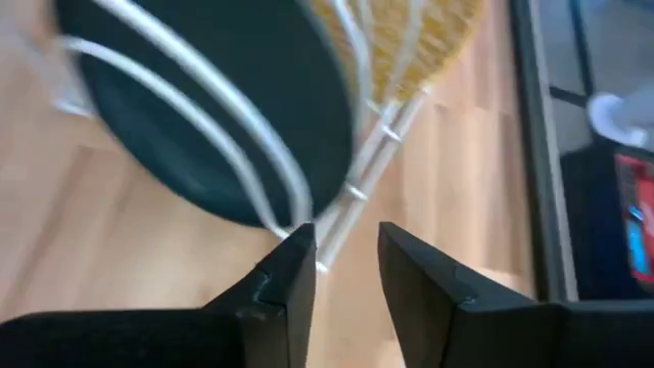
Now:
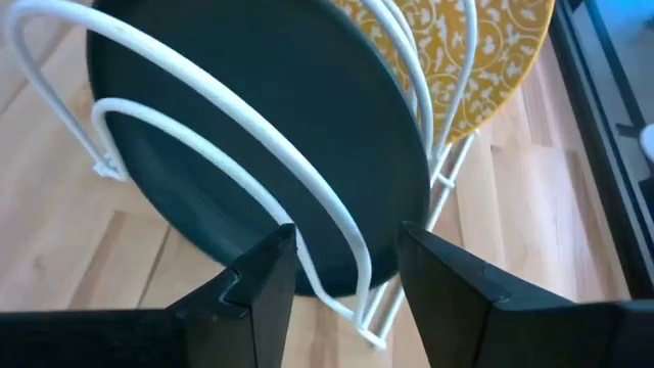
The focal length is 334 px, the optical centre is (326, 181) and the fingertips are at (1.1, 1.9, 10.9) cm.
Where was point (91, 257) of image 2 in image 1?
[58, 190]
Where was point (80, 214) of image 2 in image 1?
[44, 147]
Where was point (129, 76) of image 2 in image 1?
[98, 23]
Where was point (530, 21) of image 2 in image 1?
out of view
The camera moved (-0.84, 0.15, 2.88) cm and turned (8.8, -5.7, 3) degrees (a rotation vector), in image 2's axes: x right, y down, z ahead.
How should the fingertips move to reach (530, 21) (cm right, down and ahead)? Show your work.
Same point in image 1: out of view, so can't triangulate
Depth: about 20.5 cm
Right of the camera: about 12.7 cm
Down from the camera: about -9.9 cm
From the fingertips = (right, down, depth) - fingertips = (12.7, -9.9, 20.5) - (1.1, 1.9, 10.9) = (11.6, -11.8, 9.6) cm
Is that point where the fingertips would close? no
